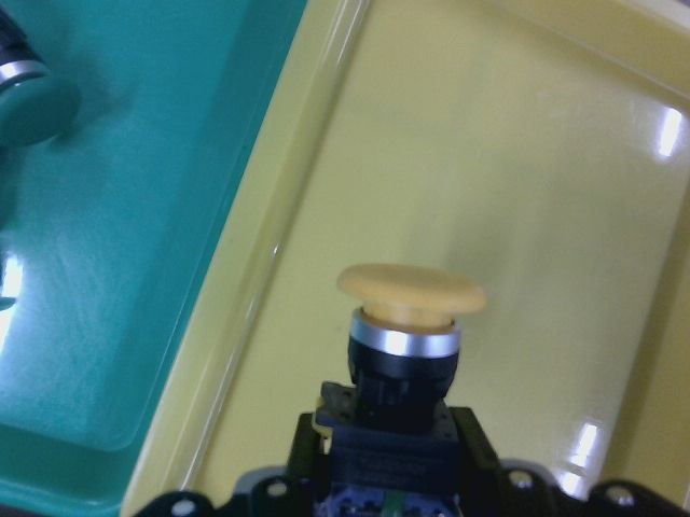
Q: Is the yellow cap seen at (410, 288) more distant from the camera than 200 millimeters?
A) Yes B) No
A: B
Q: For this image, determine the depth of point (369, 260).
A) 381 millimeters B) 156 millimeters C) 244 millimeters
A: C
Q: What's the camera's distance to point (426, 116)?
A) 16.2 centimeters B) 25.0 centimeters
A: B
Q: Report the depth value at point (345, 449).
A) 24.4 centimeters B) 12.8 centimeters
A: B
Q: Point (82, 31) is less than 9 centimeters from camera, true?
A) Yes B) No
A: B
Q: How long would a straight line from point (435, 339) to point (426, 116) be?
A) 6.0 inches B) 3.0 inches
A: A
